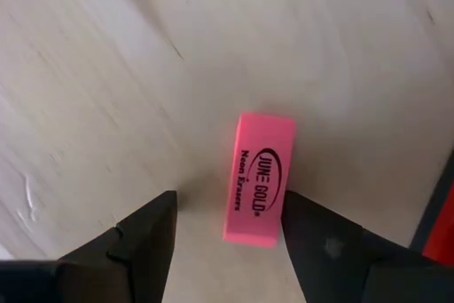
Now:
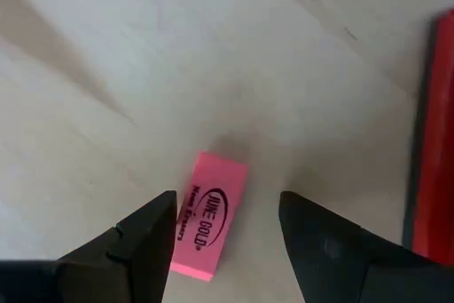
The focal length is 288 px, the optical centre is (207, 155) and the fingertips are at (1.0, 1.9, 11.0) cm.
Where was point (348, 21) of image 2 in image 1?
[435, 3]
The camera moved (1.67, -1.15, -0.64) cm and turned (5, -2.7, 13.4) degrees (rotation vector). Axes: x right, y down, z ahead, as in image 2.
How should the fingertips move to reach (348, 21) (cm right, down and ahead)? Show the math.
Same point in image 1: (435, 3)
Lens distortion: small
With the camera's turn undone = (435, 3) rotated by (-5, 2.7, -13.4) degrees = (407, -20)
Parallax in x = 407 - 348 = 59 px
Pixels from centre = 407 - 207 = 200 px
Depth = (focal length × move right - pixels from centre × move ahead) / parallax = (288 × 1.67 - 200 × (-0.64)) / 59 = (480.96 - (-128)) / 59 = 608.96 / 59 = 10.3 cm
Right of the camera = (x - centre x) × depth / focal length = (348 - 207) × 10.3 / 288 = 5.0 cm
Down from the camera = (y - centre y) × depth / focal length = (21 - 155) × 10.3 / 288 = -4.8 cm
From the fingertips = (right, down, depth) - fingertips = (5.0, -4.8, 10.3) - (1.0, 1.9, 11.0) = (4.0, -6.7, -0.7) cm
Between the fingers? no
